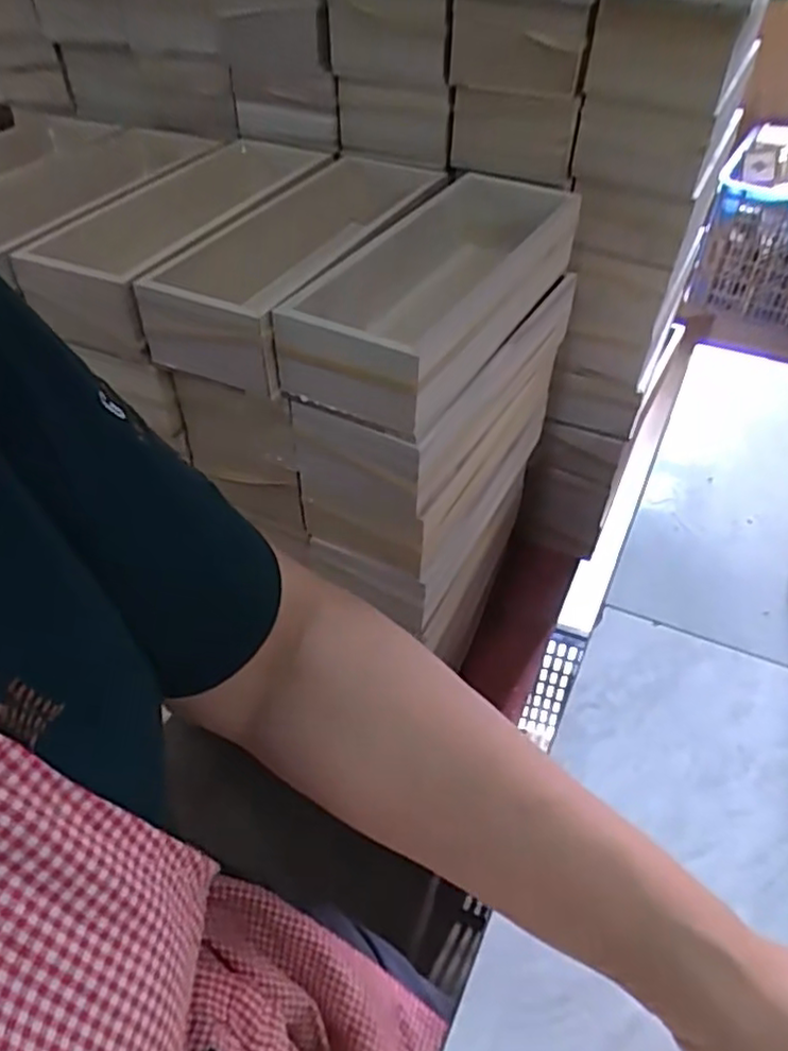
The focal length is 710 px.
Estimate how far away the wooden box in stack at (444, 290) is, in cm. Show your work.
Opposite edges: (517, 183), (321, 407)
Real size ≈ 22.2 cm
Apparent size = √((517 − 321)² + (407 − 183)²) = 298 px
Distance from the camera = focal length × real size / apparent size = 710 × 22.2 / 298 = 52.9 cm
